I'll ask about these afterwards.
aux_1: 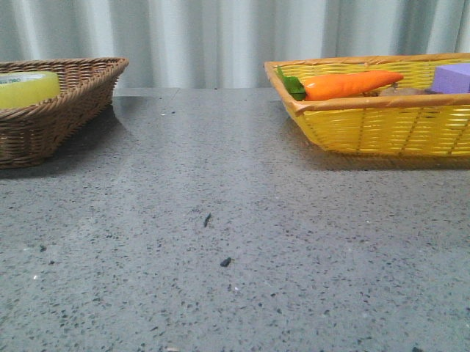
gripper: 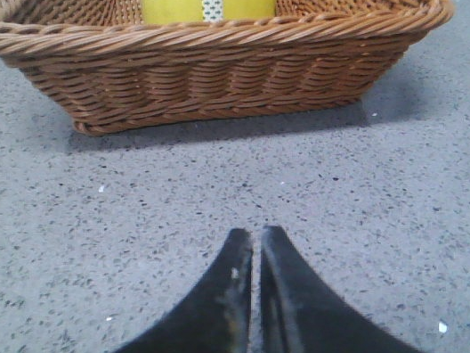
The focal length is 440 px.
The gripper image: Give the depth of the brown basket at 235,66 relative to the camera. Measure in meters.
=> 0.213 metres.
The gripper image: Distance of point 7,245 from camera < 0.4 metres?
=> Yes.
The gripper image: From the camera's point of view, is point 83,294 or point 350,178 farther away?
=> Point 350,178.
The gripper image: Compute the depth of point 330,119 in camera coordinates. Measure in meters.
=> 0.259 metres.
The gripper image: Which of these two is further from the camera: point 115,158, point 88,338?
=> Point 115,158.
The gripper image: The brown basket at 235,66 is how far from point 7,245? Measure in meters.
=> 0.127 metres.
